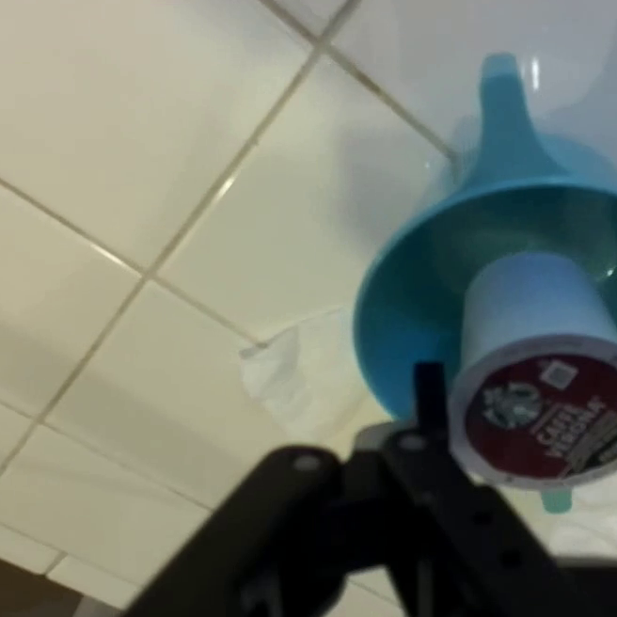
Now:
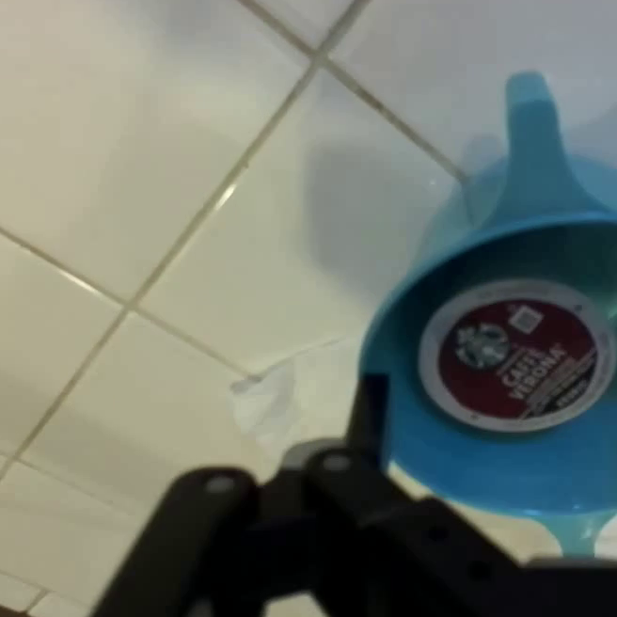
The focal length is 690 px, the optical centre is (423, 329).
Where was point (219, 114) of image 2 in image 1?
[232, 96]
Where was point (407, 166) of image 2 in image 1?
[402, 145]
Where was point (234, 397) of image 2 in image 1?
[242, 362]
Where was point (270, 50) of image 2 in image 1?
[278, 37]
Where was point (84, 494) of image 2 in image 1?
[102, 457]
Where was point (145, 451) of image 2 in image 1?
[159, 416]
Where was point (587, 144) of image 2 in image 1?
[564, 125]
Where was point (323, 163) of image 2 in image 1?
[325, 141]
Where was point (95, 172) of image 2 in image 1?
[120, 149]
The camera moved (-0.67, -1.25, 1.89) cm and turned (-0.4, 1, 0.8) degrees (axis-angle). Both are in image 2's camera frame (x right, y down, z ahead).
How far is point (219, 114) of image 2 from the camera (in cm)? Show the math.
Same point in image 1: (232, 96)
Lens distortion: small
Corrected for the turn = (232, 96) rotated by (0.4, -1, -0.8) degrees = (215, 92)
Shift in y = 92 - 114 = -22 px
Pixels from centre = 92 - 329 = -237 px
Depth = (focal length × move down - pixels from centre × move ahead) / shift = (690 × (-1.25) - (-237) × 1.89) / (-22) = (-862.5 - (-447.93)) / (-22) = -414.57 / (-22) = 18.8 cm
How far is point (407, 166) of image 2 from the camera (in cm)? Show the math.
Same point in image 1: (402, 145)
Lens distortion: small
Corrected for the turn = (402, 145) rotated by (0.4, -1, -0.8) degrees = (387, 140)
Shift in y = 140 - 166 = -26 px
Pixels from centre = 140 - 329 = -189 px
Depth = (focal length × move down - pixels from centre × move ahead) / shift = (690 × (-1.25) - (-189) × 1.89) / (-26) = (-862.5 - (-357.21)) / (-26) = -505.29 / (-26) = 19.4 cm
